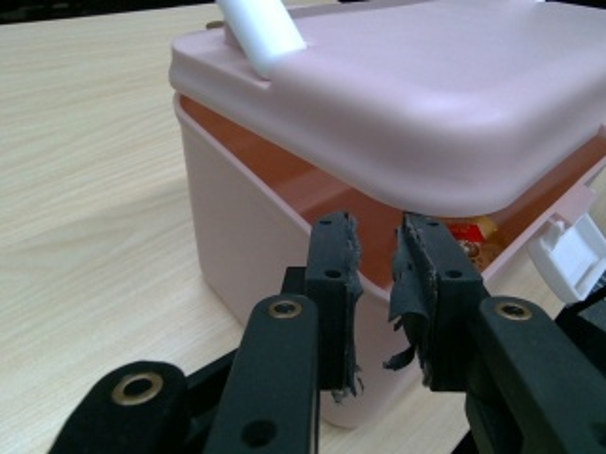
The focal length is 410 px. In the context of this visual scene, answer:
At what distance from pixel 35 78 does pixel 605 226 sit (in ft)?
1.845

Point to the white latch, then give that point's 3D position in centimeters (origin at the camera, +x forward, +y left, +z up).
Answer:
[572,258], at (17.5, -12.2, -1.4)

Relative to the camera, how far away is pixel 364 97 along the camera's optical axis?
98mm

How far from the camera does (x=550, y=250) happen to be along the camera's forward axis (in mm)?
165

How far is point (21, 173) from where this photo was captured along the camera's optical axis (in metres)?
0.325

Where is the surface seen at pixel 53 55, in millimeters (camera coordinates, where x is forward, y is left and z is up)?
(453, 259, 179)

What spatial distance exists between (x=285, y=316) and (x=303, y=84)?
7.0 cm

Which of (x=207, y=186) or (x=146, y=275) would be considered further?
(x=146, y=275)

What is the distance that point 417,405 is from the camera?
0.750 feet

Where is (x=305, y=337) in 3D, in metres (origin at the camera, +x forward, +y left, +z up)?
(0.064, -0.001, -0.017)

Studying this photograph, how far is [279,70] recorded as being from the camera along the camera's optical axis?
0.406 feet

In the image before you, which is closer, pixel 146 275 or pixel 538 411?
pixel 538 411

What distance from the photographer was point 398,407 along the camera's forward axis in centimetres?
22.7

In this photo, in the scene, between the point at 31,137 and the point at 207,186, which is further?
the point at 31,137

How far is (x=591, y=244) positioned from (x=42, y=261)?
0.314 m

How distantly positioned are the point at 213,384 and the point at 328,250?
0.035 meters

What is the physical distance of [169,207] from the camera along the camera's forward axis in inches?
12.47

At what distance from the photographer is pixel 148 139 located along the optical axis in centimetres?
37.2
